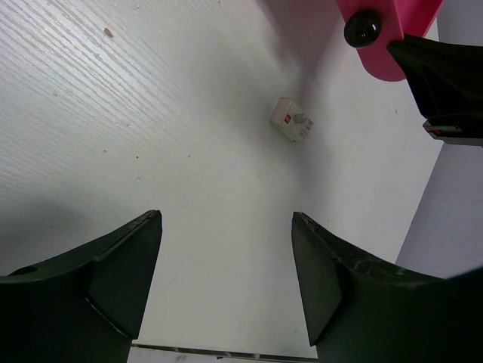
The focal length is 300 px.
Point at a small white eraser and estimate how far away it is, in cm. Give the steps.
Position in the image: (289, 119)
Edge pixels: (282, 132), (300, 110)
Apparent size = sqrt((300 - 282)^2 + (132 - 110)^2) = 28 px
Real size ≈ 3.2 cm
Distance from the camera = focal length * real size / apparent size = 300 * 3.2 / 28 = 34.3 cm
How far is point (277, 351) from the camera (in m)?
0.46
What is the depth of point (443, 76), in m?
0.24
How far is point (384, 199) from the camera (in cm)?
61.6
